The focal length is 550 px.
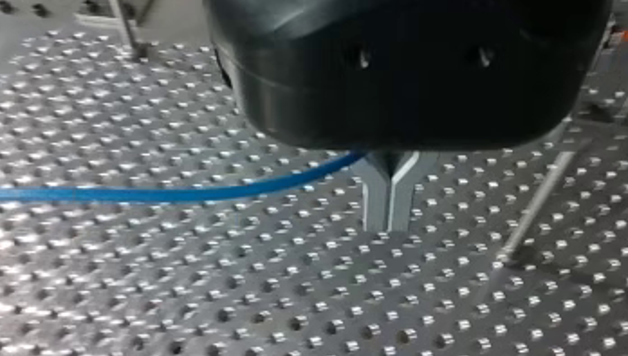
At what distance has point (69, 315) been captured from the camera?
307 mm

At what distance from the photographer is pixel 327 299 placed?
1.015 feet

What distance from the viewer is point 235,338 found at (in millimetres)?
297

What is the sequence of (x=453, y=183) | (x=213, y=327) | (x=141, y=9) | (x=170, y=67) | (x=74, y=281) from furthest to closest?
(x=141, y=9), (x=170, y=67), (x=453, y=183), (x=74, y=281), (x=213, y=327)

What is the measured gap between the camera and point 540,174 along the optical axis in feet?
1.195

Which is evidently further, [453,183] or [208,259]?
[453,183]

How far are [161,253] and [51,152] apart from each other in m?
0.115

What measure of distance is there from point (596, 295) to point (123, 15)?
365mm

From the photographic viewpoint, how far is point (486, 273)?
31.8cm

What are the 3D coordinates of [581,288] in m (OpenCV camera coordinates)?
(0.157, 0.065, 0.313)

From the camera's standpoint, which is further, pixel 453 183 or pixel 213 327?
pixel 453 183

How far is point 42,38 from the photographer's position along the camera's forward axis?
445 mm

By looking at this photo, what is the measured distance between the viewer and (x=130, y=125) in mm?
390

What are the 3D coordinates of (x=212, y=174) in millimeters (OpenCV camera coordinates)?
(-67, -2, 364)

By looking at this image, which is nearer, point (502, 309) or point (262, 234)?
point (502, 309)

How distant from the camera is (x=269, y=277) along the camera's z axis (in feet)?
1.043

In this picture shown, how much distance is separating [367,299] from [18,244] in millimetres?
208

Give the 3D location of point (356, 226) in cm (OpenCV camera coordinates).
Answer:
(2.6, 3.0, 33.8)

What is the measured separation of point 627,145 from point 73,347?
14.83 inches

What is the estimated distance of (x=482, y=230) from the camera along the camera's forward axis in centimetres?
33.6

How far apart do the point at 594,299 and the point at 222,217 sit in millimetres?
226

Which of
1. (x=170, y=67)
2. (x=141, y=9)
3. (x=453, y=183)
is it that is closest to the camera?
(x=453, y=183)

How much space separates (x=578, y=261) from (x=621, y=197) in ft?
0.200
